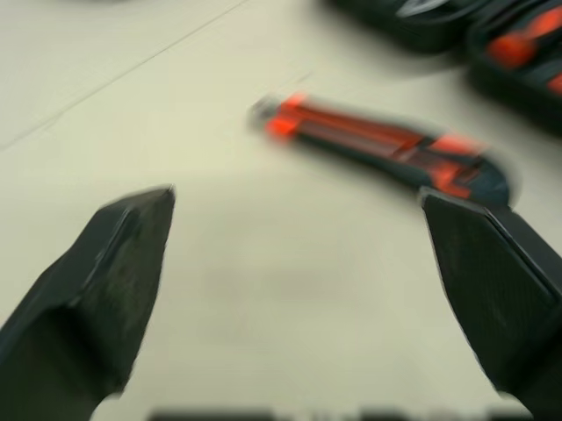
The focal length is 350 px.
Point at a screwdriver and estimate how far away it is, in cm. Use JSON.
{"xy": [448, 162], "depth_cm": 17.8}
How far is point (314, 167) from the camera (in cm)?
20.7
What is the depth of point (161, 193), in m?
0.09
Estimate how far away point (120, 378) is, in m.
0.07
